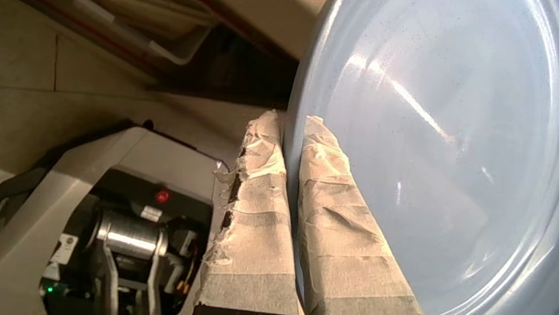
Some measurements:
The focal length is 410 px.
### Give the 3D distance separating the tiled floor seen at x=4, y=111 and the white bin seen at x=143, y=15.
~43.3 centimetres

### What is the direct line distance between the point at x=321, y=84 and the point at x=88, y=47?
About 87.1 centimetres, straight-line.

### How far is the white bin seen at x=143, y=15 from where the picture was taken?
That's 73.1 centimetres.

### Identify whichever of the tiled floor seen at x=4, y=111 and the point at x=340, y=87 lies farther from the camera.
The tiled floor seen at x=4, y=111 is more distant.

### Report the depth value at the point at x=88, y=47.
I'd estimate 86.4 centimetres.

### Tell me the distance between the camera and the point at x=129, y=301.
85.4 centimetres from the camera.

